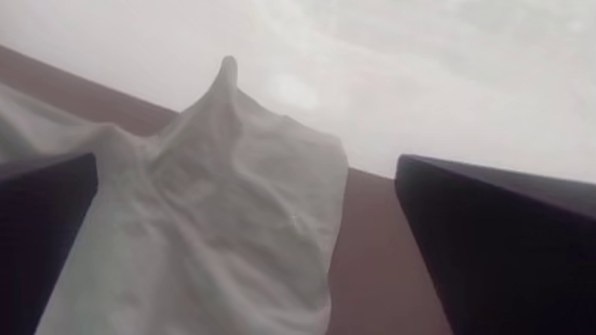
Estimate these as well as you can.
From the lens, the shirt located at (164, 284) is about 32 cm away.
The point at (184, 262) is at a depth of 33 cm.
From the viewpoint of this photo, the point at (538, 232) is 7 cm away.
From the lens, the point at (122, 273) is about 32 cm away.
